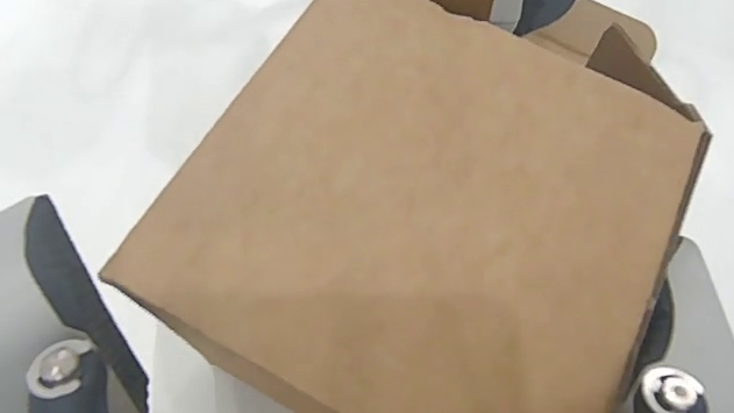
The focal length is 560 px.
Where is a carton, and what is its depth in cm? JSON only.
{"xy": [415, 197], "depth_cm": 9.4}
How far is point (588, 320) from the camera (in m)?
0.087
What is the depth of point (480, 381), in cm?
8.3
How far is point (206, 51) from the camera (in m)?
0.208
